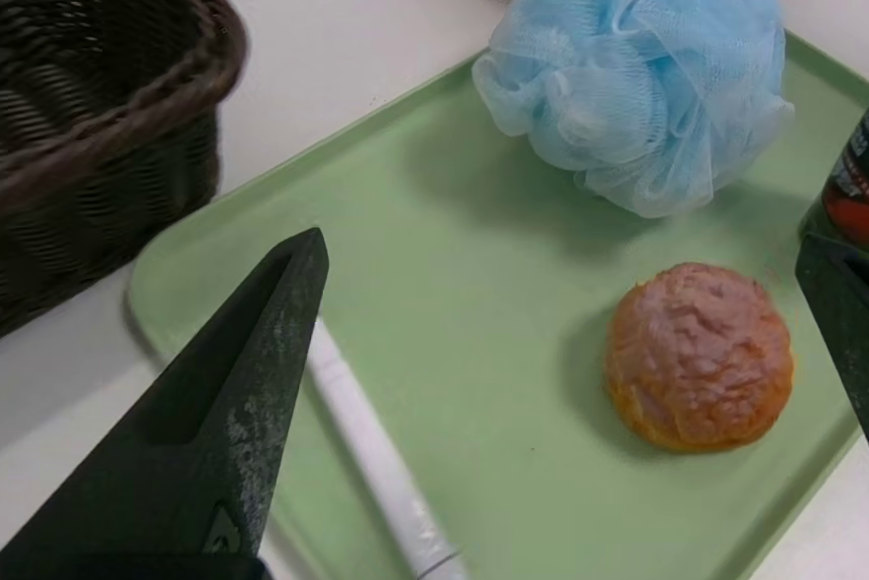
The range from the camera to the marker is 23.7 centimeters.
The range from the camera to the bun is 22.0 centimeters.
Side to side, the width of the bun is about 6.9 centimeters.
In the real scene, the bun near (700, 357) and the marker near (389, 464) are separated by 12.0 centimeters, point to point.
